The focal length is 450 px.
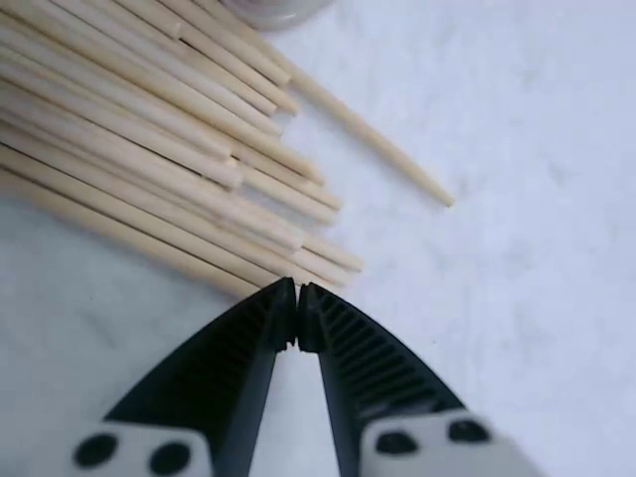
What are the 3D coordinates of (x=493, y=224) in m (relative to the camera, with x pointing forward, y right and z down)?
(0.151, 0.060, -0.002)

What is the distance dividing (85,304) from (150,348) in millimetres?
23

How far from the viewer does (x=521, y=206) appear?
0.153 metres

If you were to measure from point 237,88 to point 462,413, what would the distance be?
0.110 metres

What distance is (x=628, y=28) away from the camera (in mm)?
163

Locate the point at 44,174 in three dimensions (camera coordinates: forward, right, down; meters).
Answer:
(0.131, -0.078, -0.016)

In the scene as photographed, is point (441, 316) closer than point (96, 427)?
No

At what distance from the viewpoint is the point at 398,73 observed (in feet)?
0.498

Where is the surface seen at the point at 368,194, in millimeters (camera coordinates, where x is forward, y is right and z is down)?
(147, 18, -11)

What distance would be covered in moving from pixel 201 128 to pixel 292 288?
2.21 inches

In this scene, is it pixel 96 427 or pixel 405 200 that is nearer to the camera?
pixel 96 427

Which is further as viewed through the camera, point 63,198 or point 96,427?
point 63,198

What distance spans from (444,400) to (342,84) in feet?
0.340

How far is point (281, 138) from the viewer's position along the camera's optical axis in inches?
5.73

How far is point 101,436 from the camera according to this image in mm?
74

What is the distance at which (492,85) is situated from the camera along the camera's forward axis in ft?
0.509

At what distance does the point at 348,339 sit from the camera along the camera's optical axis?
0.105 m

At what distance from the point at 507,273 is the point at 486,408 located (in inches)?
1.73

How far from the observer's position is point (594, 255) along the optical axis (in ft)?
0.505

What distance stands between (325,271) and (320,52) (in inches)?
2.85

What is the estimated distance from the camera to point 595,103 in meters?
0.159
